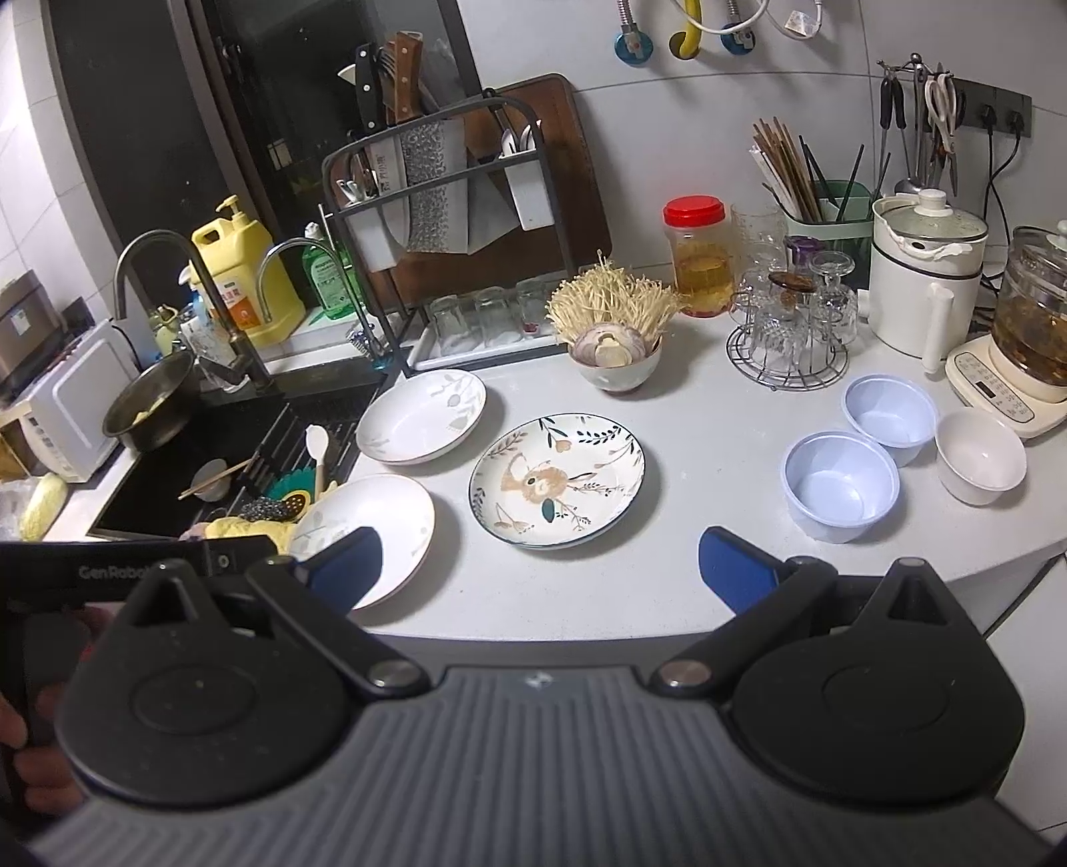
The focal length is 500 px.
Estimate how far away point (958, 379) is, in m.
0.44
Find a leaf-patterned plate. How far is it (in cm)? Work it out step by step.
Pixel: (557, 479)
Endpoints: (470, 480), (642, 480)
Size in the image = 642 - 470 = 172 px
True size: about 18.3 cm
Distance = focal length * true size / size in the image = 500 * 18.3 / 172 = 53.2 cm
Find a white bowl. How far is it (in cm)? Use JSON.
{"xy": [839, 479], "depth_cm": 43.9}
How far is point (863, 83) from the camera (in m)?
0.52
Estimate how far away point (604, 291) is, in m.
0.61
